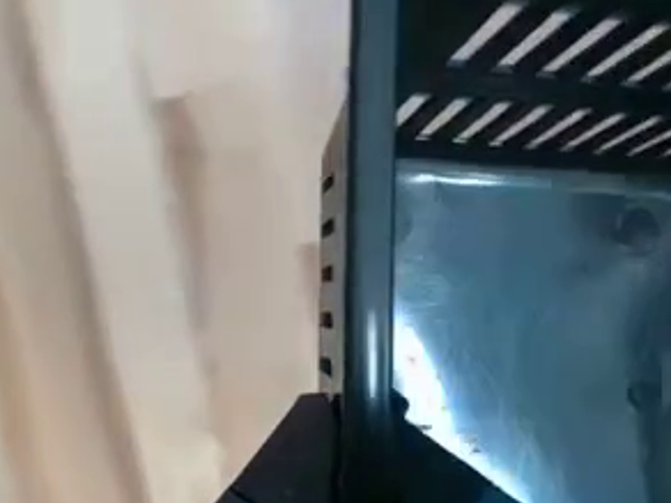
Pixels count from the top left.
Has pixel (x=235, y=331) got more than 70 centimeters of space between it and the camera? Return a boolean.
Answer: false
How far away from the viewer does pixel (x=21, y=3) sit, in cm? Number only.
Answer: 28.1
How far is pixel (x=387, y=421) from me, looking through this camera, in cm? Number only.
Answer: 8.6
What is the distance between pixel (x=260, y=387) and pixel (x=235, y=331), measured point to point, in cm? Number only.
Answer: 2.4
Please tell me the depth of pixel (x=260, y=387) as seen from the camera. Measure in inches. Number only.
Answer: 11.5
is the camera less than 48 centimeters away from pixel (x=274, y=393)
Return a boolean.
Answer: true
